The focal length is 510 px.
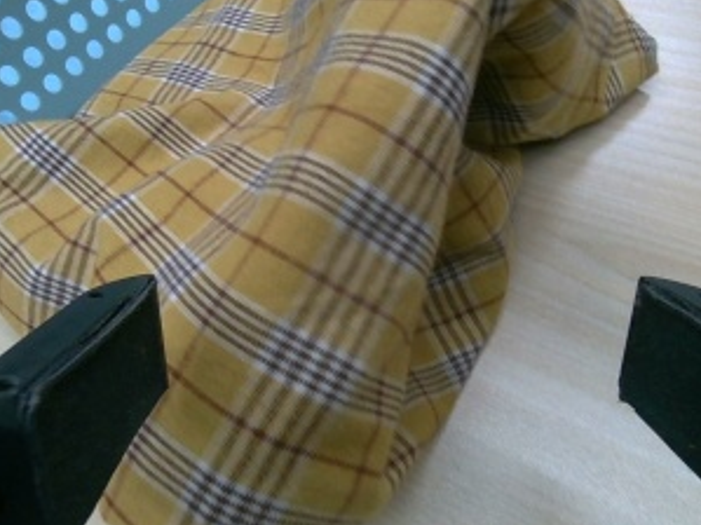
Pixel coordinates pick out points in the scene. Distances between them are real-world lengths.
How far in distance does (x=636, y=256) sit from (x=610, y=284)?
15 millimetres

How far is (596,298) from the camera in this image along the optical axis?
0.17 metres

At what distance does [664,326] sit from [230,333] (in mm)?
75

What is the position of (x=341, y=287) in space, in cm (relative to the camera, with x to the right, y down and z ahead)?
(-0.2, 0.5, 10.1)

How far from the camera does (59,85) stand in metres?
0.26

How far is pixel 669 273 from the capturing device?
170 millimetres

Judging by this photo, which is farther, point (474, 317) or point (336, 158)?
point (474, 317)

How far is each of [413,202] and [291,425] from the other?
0.05m

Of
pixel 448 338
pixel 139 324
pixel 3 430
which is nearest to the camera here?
pixel 3 430

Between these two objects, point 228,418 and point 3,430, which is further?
point 228,418

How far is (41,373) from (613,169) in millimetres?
201

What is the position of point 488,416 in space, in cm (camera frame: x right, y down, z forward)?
(4.2, 4.7, 15.5)

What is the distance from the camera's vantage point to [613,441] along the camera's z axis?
5.72 inches

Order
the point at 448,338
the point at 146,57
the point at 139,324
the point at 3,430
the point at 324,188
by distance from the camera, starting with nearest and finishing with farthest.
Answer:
the point at 3,430 → the point at 139,324 → the point at 324,188 → the point at 448,338 → the point at 146,57

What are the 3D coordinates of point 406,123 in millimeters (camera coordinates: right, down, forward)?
(11, -28, 102)

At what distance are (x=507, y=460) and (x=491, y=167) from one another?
88 mm

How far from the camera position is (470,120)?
18.4 cm

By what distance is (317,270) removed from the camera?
100mm

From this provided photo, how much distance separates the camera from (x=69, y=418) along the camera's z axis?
0.204 ft

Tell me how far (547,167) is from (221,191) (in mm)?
133

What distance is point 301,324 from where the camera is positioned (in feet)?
0.33

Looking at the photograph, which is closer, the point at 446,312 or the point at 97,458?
the point at 97,458

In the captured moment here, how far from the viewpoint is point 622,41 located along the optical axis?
20.3 cm
